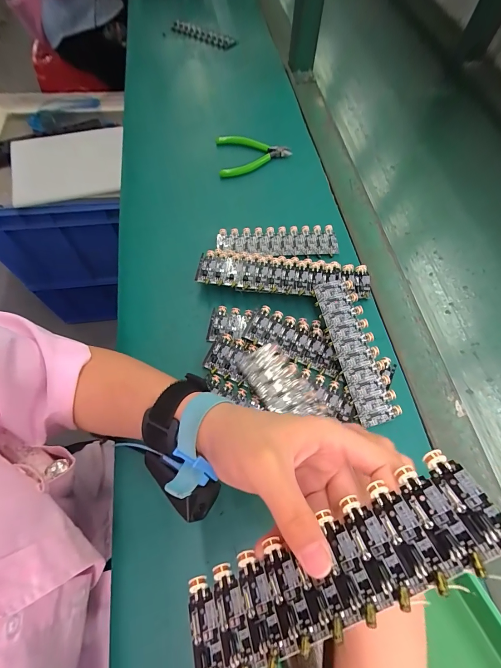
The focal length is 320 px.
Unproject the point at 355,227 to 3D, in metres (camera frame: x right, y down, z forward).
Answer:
(0.139, -0.141, 0.419)

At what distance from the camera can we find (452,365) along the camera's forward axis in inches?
13.71

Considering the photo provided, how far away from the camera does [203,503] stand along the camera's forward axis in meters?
0.237

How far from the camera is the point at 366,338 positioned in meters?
0.334

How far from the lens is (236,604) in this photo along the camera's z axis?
158 mm

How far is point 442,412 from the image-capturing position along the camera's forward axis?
32.2 centimetres

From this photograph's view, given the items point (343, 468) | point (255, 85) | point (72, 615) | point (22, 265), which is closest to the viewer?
point (343, 468)

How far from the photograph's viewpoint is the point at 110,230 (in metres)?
0.818

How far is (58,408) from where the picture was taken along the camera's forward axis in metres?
0.259

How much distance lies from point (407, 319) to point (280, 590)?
11.88 inches

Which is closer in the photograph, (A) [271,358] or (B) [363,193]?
(A) [271,358]

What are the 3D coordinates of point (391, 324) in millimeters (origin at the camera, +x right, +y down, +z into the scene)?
(159, -11, 357)

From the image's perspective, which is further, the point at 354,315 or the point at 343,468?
the point at 354,315

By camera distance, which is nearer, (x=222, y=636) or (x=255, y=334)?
(x=222, y=636)

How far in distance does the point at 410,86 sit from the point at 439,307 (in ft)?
4.291

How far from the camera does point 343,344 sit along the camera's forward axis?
33.1cm

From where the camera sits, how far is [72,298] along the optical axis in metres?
1.043

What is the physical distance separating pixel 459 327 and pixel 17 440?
46.3 centimetres

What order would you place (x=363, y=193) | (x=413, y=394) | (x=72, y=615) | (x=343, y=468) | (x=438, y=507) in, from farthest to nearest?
1. (x=363, y=193)
2. (x=413, y=394)
3. (x=72, y=615)
4. (x=343, y=468)
5. (x=438, y=507)

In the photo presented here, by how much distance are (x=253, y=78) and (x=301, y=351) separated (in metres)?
0.764

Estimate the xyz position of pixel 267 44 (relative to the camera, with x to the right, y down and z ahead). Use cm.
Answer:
(3.6, -63.3, 69.1)

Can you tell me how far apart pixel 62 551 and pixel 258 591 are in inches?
5.26
